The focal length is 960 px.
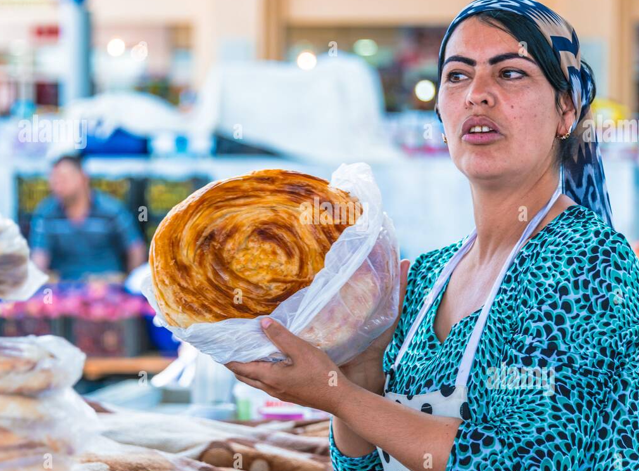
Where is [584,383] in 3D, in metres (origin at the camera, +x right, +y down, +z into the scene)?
(0.37, 0.21, 1.34)

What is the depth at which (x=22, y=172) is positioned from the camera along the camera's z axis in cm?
658

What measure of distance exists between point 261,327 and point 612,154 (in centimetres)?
676

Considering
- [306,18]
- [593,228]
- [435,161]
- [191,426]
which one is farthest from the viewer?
[306,18]

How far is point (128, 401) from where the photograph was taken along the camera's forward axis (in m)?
3.10

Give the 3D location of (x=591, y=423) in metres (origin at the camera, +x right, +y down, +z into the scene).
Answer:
(0.39, 0.27, 1.36)

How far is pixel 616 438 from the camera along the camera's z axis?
4.55ft

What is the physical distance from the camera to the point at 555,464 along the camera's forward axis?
1.33 metres

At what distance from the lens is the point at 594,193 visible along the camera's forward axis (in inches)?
63.6

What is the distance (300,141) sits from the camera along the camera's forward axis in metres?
7.16

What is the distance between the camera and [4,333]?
5013 millimetres

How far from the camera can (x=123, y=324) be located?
4922 millimetres

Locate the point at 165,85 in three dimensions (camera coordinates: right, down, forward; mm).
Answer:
(-2769, -2689, 17395)

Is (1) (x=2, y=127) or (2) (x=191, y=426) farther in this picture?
(1) (x=2, y=127)

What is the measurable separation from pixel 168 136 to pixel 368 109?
154cm

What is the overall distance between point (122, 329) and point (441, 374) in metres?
3.61

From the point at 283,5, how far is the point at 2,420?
49.0 ft

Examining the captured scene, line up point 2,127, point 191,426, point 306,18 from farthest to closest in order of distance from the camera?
1. point 306,18
2. point 2,127
3. point 191,426

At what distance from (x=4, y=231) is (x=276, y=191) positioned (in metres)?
0.89

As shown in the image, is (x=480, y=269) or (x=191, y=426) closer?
(x=480, y=269)

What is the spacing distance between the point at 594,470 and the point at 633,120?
10127mm

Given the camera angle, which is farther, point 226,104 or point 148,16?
point 148,16

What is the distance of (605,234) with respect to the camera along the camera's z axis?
4.62 ft
